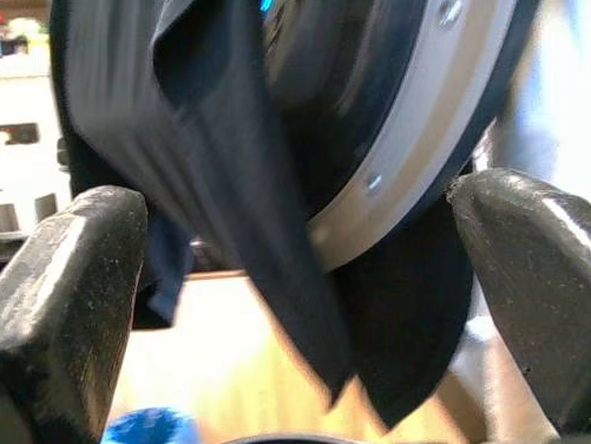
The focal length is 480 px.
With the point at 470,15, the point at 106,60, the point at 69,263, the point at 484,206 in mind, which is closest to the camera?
the point at 69,263

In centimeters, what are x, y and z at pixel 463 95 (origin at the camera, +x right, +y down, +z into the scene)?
(7.3, -5.5, 20.9)

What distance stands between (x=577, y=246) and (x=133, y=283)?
0.07m

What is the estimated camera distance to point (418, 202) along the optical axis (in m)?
0.24

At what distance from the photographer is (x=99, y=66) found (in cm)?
34.8

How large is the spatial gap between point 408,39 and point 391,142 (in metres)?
0.05

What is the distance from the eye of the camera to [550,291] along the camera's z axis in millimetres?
74

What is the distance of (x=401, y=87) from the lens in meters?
0.23

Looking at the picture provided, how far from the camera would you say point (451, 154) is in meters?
0.22

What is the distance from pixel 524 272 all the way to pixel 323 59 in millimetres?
188

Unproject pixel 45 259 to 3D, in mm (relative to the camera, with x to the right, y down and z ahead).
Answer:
(-34, 5, 64)

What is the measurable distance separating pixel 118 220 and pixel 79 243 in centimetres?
1.2

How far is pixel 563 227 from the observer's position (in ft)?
0.23

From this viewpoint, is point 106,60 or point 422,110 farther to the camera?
point 106,60

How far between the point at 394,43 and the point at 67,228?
19.4 centimetres

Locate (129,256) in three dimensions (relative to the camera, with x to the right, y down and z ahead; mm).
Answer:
(-30, 6, 85)

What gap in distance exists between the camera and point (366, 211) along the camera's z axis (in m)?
0.26

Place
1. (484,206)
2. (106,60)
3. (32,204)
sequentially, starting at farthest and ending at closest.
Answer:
1. (32,204)
2. (106,60)
3. (484,206)

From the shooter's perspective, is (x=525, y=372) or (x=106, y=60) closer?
(x=525, y=372)

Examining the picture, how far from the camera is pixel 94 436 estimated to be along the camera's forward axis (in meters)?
0.07

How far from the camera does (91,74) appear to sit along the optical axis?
356 millimetres

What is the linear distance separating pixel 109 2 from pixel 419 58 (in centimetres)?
24.0

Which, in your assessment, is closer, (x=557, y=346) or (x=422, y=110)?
(x=557, y=346)
